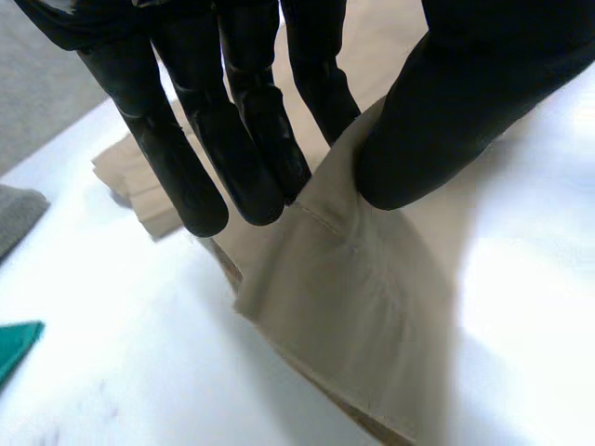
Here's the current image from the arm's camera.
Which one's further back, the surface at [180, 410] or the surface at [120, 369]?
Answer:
The surface at [120, 369], by depth.
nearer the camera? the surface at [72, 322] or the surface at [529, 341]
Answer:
Pretty sure it's the surface at [529, 341].
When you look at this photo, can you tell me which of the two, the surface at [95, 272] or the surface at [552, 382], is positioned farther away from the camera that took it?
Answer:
The surface at [95, 272] is more distant.
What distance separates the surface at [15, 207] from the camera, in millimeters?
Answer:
Its depth is about 392 mm.
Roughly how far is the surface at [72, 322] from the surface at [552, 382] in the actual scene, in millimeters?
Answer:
It comes to 297 mm.
